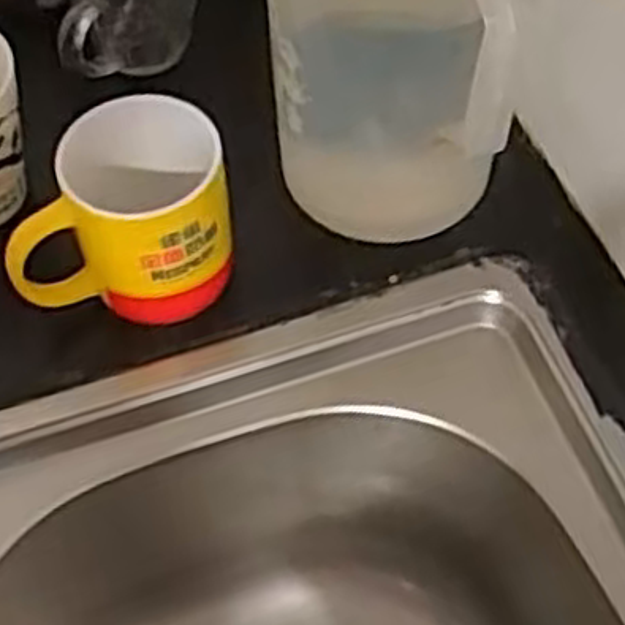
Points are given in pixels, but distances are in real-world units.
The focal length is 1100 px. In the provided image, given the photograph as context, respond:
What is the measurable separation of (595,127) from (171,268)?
244 mm

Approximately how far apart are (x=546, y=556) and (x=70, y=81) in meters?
0.392

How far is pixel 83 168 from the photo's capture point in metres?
0.579

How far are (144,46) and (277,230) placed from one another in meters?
0.149

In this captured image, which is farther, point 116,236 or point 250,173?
point 250,173

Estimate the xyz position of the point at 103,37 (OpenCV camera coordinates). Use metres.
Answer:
(-0.126, -0.166, 0.654)

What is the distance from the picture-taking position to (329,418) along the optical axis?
0.579 metres

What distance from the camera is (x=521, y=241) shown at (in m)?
0.613

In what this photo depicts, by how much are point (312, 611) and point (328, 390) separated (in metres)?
0.172

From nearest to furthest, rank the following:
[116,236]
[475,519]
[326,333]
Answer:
[116,236] → [326,333] → [475,519]

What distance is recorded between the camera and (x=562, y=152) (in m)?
0.634

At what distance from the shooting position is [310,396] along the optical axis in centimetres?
57.8

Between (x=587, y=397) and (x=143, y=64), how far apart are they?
0.337 m

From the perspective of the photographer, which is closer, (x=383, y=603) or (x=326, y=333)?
(x=326, y=333)

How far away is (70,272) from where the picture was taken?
567mm

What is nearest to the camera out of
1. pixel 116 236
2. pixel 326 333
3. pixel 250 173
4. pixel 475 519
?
pixel 116 236

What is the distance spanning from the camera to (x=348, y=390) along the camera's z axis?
1.902 feet

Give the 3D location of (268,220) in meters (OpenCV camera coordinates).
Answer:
(-0.029, -0.061, 0.732)

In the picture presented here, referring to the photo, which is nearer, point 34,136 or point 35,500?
point 35,500

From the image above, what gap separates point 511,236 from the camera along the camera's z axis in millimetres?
616

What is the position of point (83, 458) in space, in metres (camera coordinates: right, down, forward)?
(-0.115, 0.072, 0.559)

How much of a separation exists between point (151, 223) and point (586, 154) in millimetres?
251

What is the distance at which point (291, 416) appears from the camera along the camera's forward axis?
577 millimetres
